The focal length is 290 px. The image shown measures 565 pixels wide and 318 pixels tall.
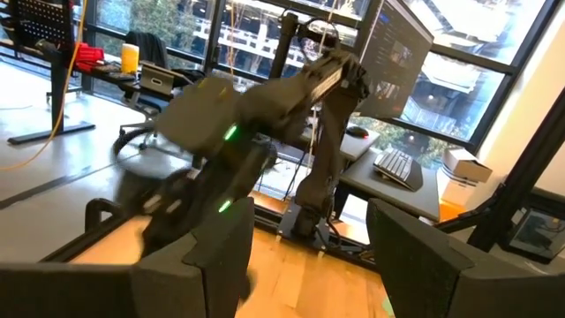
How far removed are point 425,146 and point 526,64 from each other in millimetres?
1249

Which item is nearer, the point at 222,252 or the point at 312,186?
the point at 222,252

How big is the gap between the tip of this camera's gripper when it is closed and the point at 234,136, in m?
0.162

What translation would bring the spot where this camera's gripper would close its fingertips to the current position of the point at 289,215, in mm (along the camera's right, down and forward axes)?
(0, 127, 660)

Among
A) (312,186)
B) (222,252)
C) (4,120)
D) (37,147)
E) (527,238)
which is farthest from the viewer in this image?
(527,238)

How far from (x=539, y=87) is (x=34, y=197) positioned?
4.252 m

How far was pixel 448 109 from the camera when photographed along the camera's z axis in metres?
3.308

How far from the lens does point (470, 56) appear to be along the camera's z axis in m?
3.085

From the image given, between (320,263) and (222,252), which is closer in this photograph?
(222,252)

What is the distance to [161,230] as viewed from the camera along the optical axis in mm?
255

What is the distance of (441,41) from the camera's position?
10.215ft

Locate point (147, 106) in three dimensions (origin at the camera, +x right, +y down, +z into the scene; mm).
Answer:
(-1449, -584, 2994)

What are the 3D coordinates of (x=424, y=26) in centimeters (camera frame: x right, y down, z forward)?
(53.3, -51.7, 108.5)

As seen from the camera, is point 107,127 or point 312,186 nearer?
point 312,186

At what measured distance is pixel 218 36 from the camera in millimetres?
3405

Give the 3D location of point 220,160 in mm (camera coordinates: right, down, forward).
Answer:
(-58, -1, 255)

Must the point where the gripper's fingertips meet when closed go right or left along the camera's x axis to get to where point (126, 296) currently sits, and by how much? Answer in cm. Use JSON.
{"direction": "left", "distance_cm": 3.0}

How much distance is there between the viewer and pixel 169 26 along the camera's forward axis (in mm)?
3433

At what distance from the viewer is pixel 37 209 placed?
176.3 centimetres

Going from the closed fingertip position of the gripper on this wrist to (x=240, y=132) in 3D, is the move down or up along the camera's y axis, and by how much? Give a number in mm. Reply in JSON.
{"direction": "up", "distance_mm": 45}

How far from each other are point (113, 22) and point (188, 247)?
4.420 meters

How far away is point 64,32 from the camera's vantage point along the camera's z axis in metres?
1.883

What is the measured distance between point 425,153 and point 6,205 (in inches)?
151.63

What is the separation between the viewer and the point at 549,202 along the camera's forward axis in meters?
2.854

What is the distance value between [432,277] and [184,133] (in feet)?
0.759

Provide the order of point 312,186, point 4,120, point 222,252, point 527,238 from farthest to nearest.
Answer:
point 527,238, point 4,120, point 312,186, point 222,252

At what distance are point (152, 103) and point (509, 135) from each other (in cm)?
369.1
